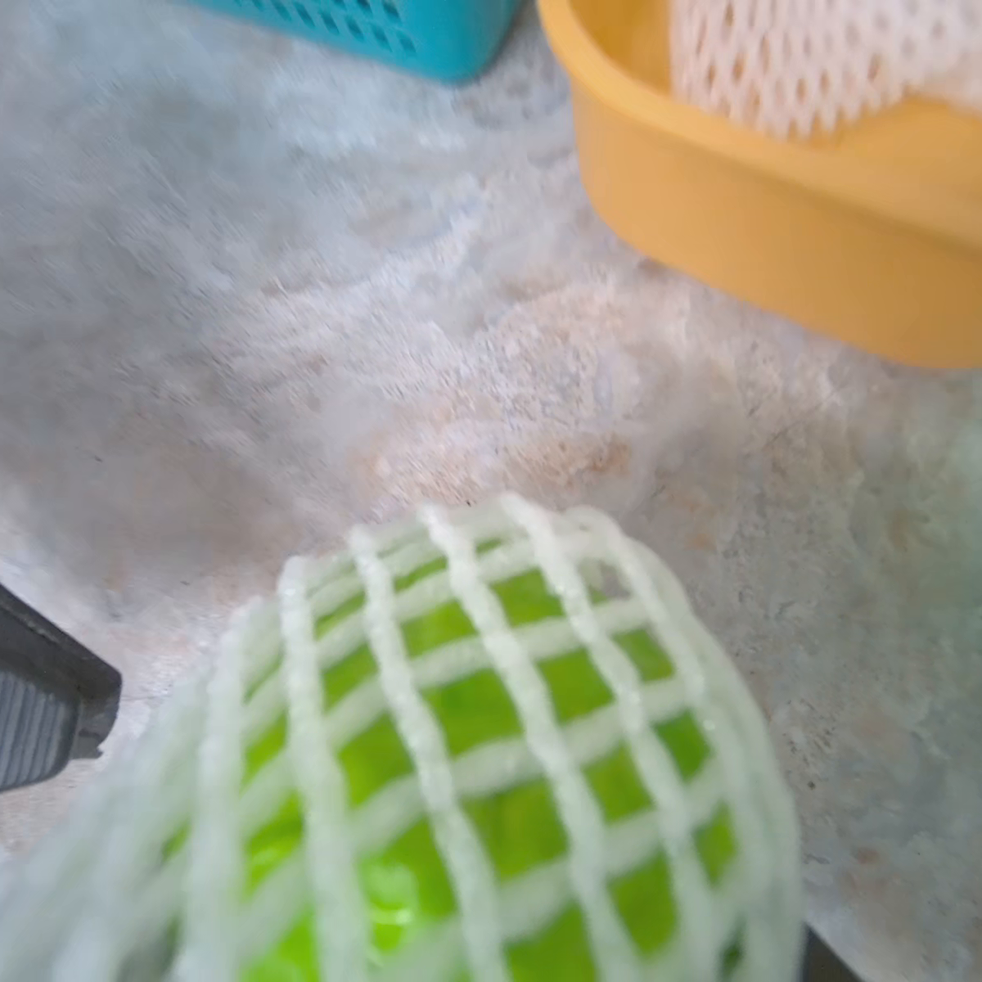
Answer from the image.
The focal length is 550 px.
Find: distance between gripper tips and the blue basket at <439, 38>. 205 millimetres
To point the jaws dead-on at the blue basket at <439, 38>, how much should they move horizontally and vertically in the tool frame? left 5 millimetres / up 137 millimetres
